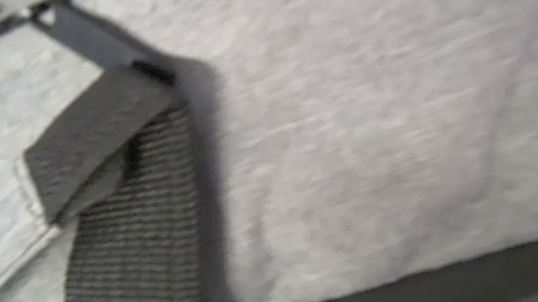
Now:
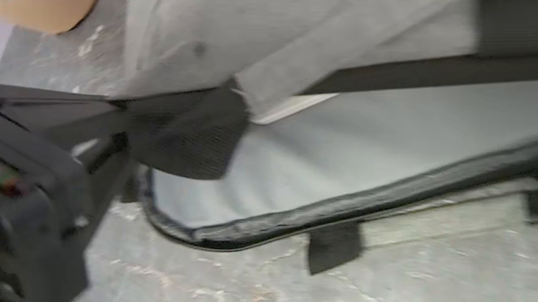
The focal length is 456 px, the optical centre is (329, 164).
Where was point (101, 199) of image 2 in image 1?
moved
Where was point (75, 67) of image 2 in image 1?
out of view
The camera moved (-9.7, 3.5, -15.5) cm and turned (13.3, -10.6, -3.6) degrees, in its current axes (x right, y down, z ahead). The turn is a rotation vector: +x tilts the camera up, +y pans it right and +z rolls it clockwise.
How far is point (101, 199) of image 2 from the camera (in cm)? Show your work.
In image 1: it moved, so can't triangulate
Estimated depth ≈ 17.3 cm
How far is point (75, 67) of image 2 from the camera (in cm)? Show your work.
In image 1: out of view, so can't triangulate
Estimated depth ≈ 47.3 cm
